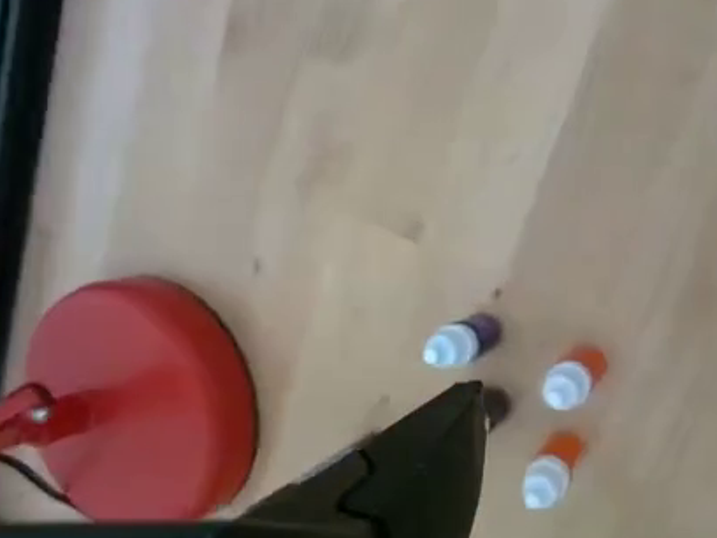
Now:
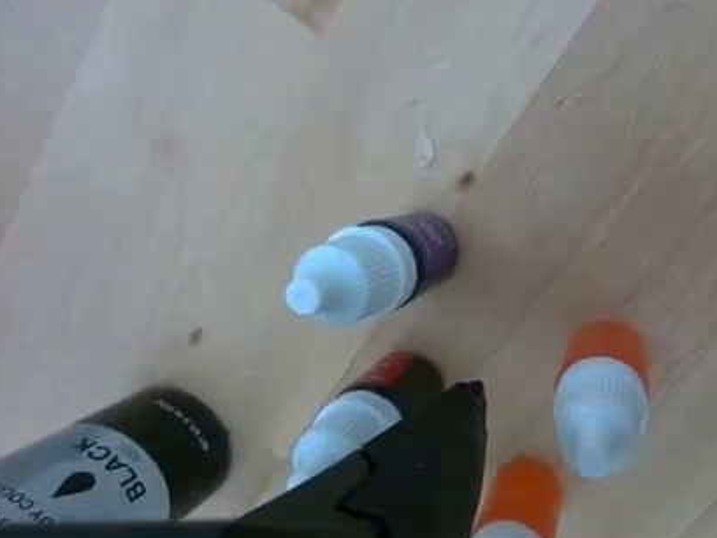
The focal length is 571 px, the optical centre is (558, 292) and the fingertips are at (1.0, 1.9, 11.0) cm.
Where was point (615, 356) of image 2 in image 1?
[575, 356]
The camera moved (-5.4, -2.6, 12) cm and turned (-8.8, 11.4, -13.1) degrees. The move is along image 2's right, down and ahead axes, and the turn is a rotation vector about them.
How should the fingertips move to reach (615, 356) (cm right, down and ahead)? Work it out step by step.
Match in image 1: (575, 356)
Lens distortion: small
With the camera's turn undone = (575, 356) rotated by (8.8, -11.4, 13.1) degrees = (456, 258)
Disparity in x = 456 - 615 = -159 px
Pixels from centre = 456 - 558 = -102 px
Depth = (focal length * move right - pixels from centre * move ahead) / disparity = (571 * (-5.4) - (-102) * 12) / (-159) = (-3083.4 - (-1224)) / (-159) = -1859.4 / (-159) = 11.7 cm
Right of the camera = (x - centre x) * depth / focal length = (615 - 558) * 11.7 / 571 = 1.2 cm
Down from the camera = (y - centre y) * depth / focal length = (356 - 292) * 11.7 / 571 = 1.3 cm
Offset = (right, down, depth) - fingertips = (1.2, 1.3, 11.7) - (1.0, 1.9, 11.0) = (0.2, -0.6, 0.7) cm
Between the fingers? maybe
